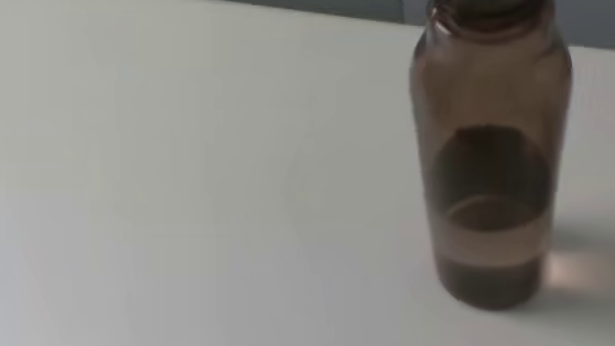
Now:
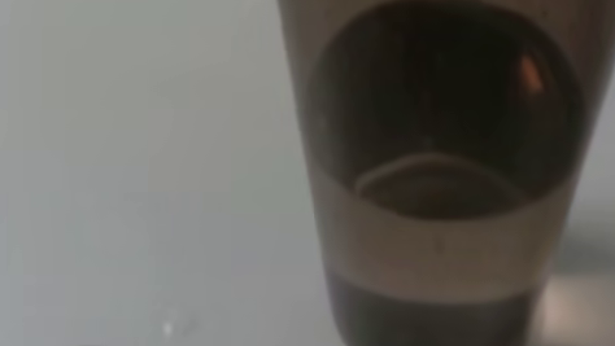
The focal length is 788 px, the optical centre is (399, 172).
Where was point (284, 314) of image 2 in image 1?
[411, 273]
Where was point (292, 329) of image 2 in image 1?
[416, 281]
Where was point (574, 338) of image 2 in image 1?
[570, 281]
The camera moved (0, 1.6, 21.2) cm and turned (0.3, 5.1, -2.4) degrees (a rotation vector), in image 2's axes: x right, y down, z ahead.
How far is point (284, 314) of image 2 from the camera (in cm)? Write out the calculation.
In image 1: (411, 273)
Lens distortion: small
With the camera's turn undone = (411, 273) rotated by (-0.3, -5.1, 2.4) degrees = (336, 276)
Shift in x = 336 - 284 = 52 px
Pixels from centre = 336 - 399 = -63 px
Depth = (focal length · move right - pixels from centre · move ahead) / shift = (788 · 0 - (-63) · 21.2) / 52 = (0 - (-1335.6)) / 52 = 1335.6 / 52 = 25.7 cm
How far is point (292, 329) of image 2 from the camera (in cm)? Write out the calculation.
In image 1: (416, 281)
Lens distortion: small
With the camera's turn undone = (416, 281) rotated by (-0.3, -5.1, 2.4) degrees = (341, 285)
Shift in x = 341 - 292 = 49 px
Pixels from centre = 341 - 399 = -58 px
Depth = (focal length · move right - pixels from centre · move ahead) / shift = (788 · 0 - (-58) · 21.2) / 49 = (0 - (-1229.6)) / 49 = 1229.6 / 49 = 25.1 cm
